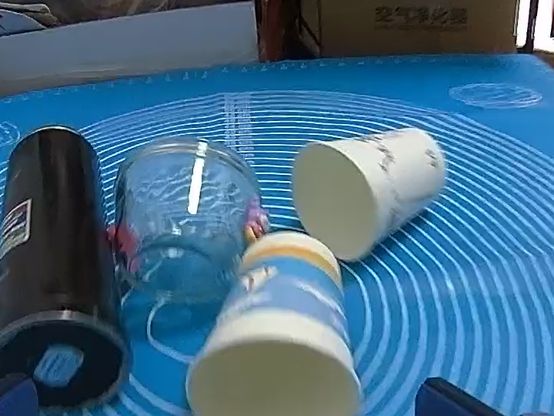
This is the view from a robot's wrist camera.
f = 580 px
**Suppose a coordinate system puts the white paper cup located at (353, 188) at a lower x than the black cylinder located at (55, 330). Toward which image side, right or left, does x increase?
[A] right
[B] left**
B

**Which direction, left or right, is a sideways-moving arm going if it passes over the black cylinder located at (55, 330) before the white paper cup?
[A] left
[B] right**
B

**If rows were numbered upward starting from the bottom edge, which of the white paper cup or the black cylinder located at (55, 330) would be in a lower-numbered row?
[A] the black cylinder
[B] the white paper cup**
A

